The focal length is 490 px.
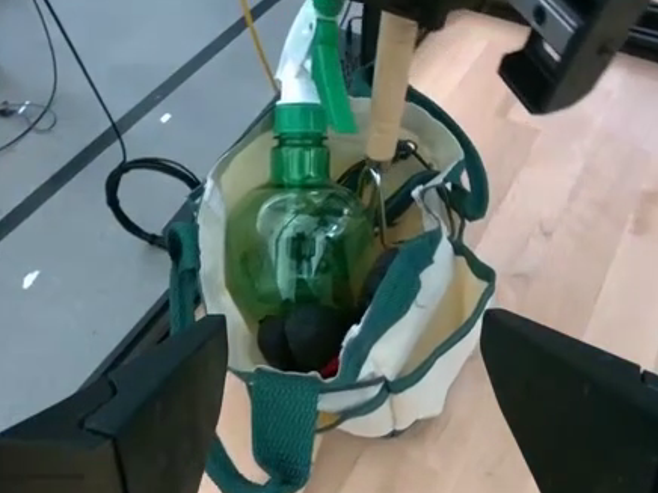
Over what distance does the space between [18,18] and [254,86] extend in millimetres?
1238

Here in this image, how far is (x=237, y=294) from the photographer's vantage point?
0.712 feet

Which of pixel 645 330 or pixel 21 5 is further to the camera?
pixel 21 5

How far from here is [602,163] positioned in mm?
440

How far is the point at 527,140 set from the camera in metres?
0.458

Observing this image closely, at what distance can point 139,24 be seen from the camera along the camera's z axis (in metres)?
2.052

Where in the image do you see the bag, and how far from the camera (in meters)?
[424, 329], 0.226 meters

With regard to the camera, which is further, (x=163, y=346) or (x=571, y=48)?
(x=571, y=48)

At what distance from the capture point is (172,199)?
1.480m

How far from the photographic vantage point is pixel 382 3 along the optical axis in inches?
7.34

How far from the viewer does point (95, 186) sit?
1.553 meters

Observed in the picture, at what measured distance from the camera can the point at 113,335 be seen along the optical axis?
1270mm

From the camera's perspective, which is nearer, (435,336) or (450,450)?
(435,336)

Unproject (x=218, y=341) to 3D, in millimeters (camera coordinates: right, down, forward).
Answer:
(-22, 19, 96)

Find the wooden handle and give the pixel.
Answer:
[393, 58]

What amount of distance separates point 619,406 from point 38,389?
141.0 centimetres

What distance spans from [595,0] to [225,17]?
218.0 centimetres

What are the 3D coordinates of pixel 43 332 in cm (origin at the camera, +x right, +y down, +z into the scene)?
(-77.4, 23.3, 127.9)

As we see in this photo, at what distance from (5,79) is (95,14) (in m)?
0.503
